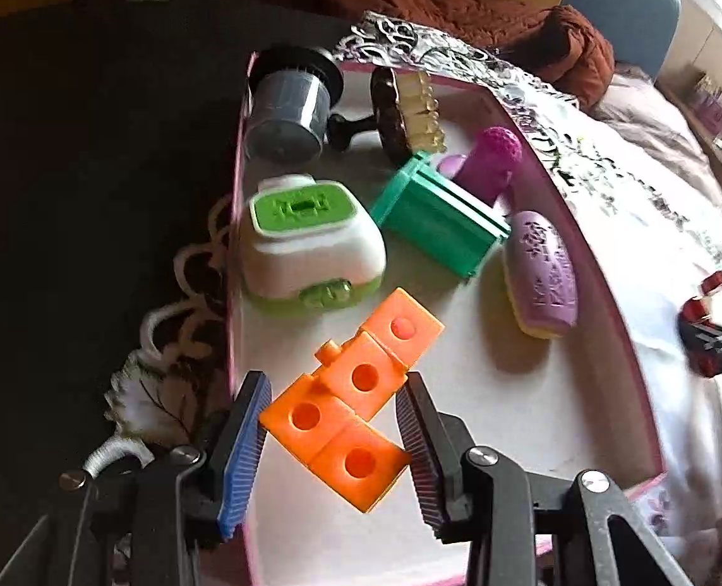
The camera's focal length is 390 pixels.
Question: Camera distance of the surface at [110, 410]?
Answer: The surface at [110, 410] sits about 12.4 cm away.

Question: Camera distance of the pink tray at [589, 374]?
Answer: The pink tray at [589, 374] sits about 18.6 cm away.

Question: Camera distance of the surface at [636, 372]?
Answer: The surface at [636, 372] sits about 16.0 cm away.

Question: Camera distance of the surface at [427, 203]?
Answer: The surface at [427, 203] sits about 17.4 cm away.

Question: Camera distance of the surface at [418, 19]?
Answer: The surface at [418, 19] sits about 51.1 cm away.

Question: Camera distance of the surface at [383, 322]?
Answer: The surface at [383, 322] sits about 11.8 cm away.

